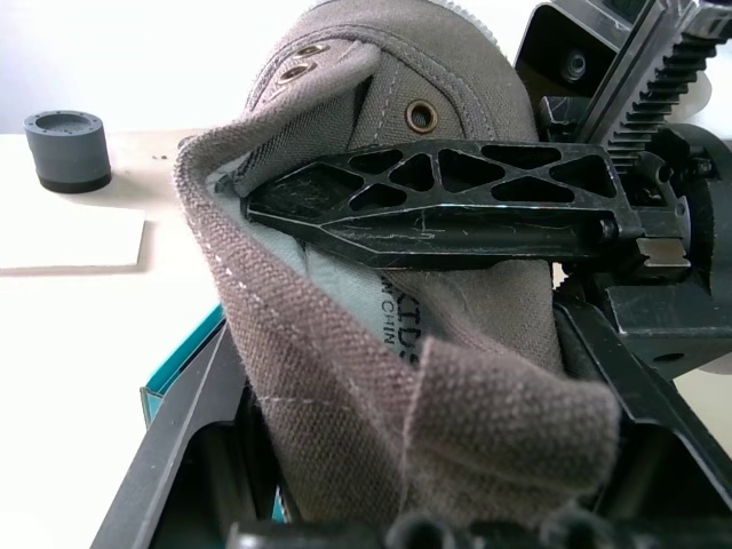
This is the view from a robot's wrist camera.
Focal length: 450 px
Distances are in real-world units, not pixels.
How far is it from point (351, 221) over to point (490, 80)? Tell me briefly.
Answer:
Just about 4.7 cm.
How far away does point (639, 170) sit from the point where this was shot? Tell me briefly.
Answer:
Approximately 10.4 cm.
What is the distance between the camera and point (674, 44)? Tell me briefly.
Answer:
Maybe 8.5 cm.
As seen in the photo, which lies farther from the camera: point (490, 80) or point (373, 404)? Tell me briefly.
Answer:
point (490, 80)
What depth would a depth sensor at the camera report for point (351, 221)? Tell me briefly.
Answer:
Estimated at 8.1 cm.
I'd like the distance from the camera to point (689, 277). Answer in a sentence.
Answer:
I'd estimate 9.6 cm.
